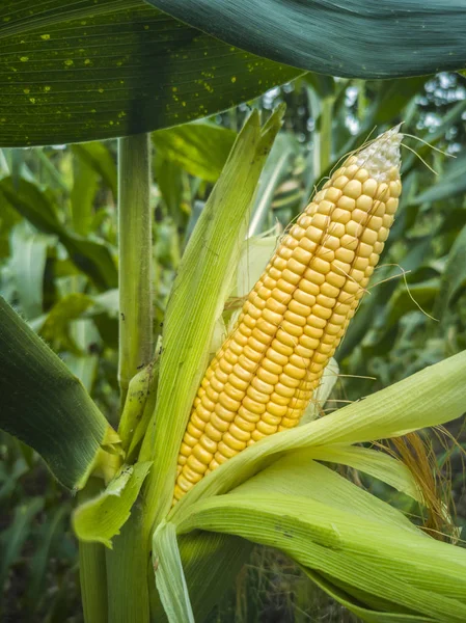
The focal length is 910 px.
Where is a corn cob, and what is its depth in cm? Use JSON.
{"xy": [296, 315], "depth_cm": 39.4}
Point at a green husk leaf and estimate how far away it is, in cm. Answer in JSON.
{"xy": [200, 304], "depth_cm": 40.6}
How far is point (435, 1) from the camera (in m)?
0.328
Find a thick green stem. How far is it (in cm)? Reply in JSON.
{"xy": [135, 256], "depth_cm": 42.3}
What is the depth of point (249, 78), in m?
0.412
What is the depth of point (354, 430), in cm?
37.8
